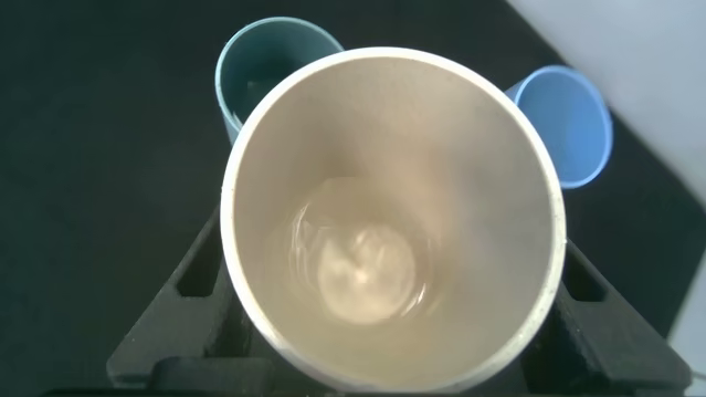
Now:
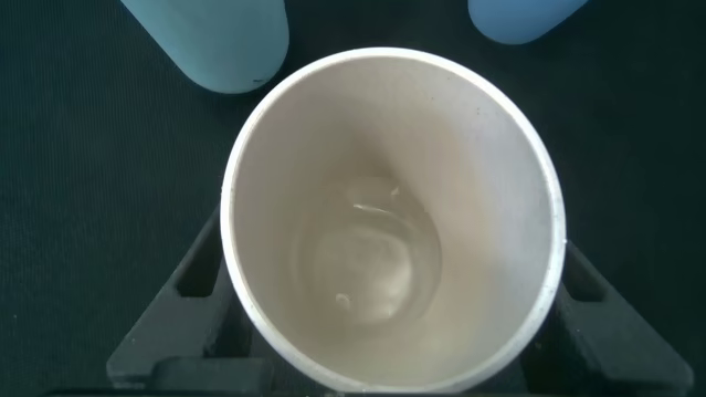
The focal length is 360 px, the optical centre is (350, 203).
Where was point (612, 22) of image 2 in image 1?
hidden
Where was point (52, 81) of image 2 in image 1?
[120, 120]
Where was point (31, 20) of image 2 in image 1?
[110, 59]
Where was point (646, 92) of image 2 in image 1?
hidden
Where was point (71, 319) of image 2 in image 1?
[106, 325]
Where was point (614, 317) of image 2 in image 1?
on the gripper
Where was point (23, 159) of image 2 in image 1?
[83, 183]
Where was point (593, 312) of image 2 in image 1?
on the gripper
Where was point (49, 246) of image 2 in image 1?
[95, 262]
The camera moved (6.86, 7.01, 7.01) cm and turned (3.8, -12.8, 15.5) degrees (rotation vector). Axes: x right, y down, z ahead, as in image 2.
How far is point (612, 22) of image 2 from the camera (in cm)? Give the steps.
Same point in image 1: hidden, so can't triangulate
Depth by eye ≈ 22.2 cm
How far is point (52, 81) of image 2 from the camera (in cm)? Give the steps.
Same point in image 1: (120, 120)
Lens distortion: small
Corrected for the turn = (120, 120) rotated by (-3.8, 12.8, -15.5) degrees = (212, 199)
Parallax in x = 212 − 52 = 160 px
Pixels from centre = 212 − 350 = -138 px
Depth = (focal length × move right − pixels from centre × move ahead) / parallax = (360 × 6.86 − (-138) × 7.01) / 160 = (2469.6 − (-967.38)) / 160 = 3436.98 / 160 = 21.5 cm
